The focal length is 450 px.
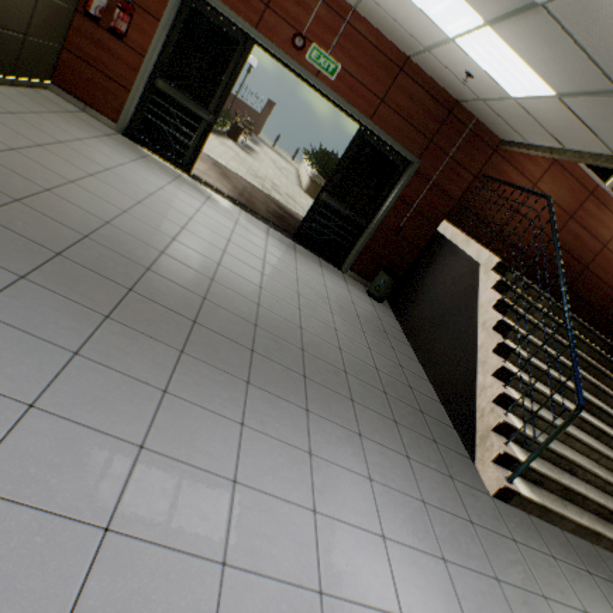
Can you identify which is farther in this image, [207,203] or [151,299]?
[207,203]

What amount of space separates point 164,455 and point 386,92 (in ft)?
21.9

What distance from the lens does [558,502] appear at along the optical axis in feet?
13.6

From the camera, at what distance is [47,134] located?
547 centimetres

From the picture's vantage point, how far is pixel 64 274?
3.24 meters

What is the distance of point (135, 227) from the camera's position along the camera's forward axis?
182 inches

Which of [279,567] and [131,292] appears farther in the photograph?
[131,292]

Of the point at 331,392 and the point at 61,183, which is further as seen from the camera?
the point at 61,183

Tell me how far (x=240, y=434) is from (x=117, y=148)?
5.24 meters

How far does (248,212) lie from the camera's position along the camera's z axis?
7.94 meters

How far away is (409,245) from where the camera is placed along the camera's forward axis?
8.12m

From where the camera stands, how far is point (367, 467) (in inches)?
125

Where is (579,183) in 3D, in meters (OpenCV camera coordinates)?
(4.89, -2.16, 7.80)

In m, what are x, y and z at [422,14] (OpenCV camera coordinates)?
(1.30, -3.16, 5.19)

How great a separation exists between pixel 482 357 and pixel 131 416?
3.94 metres

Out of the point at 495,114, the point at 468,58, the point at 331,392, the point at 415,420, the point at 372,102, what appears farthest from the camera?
the point at 372,102

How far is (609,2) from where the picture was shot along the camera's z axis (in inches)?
110

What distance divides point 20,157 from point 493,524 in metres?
5.25

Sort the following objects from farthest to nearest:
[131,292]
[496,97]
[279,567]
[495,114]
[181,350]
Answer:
[495,114], [496,97], [131,292], [181,350], [279,567]

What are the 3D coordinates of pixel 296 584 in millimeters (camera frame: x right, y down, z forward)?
(-43, 1303, 2000)

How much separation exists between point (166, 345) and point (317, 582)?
5.92 ft

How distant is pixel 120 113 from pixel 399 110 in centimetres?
416

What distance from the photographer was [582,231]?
8117 mm
